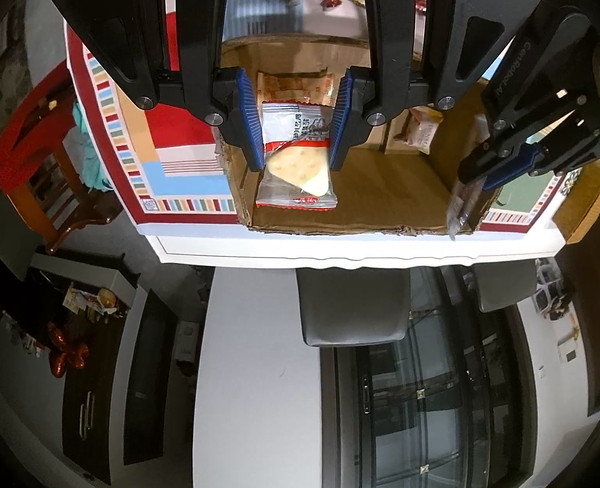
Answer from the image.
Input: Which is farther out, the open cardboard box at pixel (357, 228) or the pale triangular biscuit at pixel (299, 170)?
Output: the open cardboard box
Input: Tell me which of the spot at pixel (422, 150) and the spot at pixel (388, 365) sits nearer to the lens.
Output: the spot at pixel (422, 150)
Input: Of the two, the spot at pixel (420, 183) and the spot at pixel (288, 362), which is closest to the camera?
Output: the spot at pixel (420, 183)
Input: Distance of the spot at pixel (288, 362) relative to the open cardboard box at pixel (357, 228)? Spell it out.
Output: one thousand thirty-four millimetres
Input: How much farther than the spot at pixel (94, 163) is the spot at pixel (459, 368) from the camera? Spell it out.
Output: six hundred seventy-four millimetres
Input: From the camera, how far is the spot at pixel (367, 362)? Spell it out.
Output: one thousand one hundred forty-four millimetres
